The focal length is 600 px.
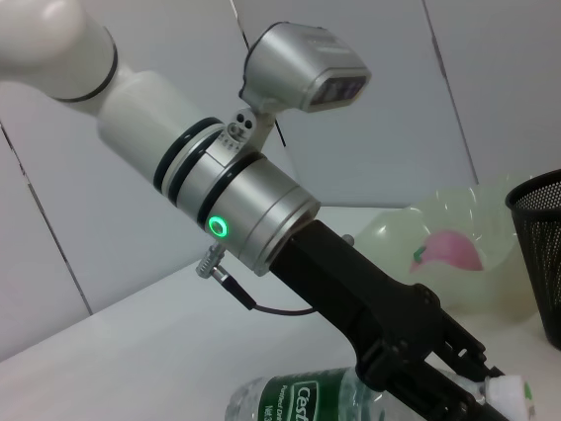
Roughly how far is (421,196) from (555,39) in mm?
289

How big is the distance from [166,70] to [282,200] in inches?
26.71

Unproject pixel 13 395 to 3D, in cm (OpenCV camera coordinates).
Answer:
(-30.4, 21.1, 69.3)

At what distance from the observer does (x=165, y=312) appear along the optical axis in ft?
2.56

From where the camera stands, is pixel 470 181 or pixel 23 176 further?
pixel 23 176

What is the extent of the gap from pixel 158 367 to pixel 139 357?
56 millimetres

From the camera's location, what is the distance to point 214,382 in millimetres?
541

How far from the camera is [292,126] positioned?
99.2 centimetres

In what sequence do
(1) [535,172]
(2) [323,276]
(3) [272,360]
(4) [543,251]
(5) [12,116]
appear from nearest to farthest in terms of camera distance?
(2) [323,276], (4) [543,251], (3) [272,360], (1) [535,172], (5) [12,116]

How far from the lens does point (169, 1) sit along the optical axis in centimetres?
93.8

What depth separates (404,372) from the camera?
0.955 feet

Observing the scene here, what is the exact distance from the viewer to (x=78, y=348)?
0.77 meters

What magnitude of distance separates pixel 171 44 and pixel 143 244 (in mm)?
319

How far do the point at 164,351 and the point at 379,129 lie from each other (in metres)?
0.40

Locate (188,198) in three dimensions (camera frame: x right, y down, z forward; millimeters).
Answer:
(-52, -7, 339)

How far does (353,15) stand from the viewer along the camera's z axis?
0.76m

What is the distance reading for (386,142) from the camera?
81.1 cm

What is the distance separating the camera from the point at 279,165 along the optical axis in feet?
3.41

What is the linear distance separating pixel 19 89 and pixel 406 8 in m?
0.54

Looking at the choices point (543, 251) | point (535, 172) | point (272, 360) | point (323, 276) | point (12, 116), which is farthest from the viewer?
point (12, 116)

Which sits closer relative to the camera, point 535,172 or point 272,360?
point 272,360

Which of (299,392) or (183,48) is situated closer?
(299,392)

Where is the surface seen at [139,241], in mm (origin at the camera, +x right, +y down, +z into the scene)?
(-224, 49, 953)
